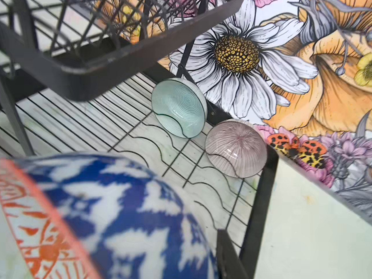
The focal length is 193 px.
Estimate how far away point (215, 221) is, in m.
0.307
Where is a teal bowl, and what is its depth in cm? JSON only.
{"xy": [179, 107], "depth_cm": 38.9}
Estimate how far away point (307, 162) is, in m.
0.511
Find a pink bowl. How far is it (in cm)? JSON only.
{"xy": [233, 147], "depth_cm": 39.9}
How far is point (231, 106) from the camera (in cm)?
51.4
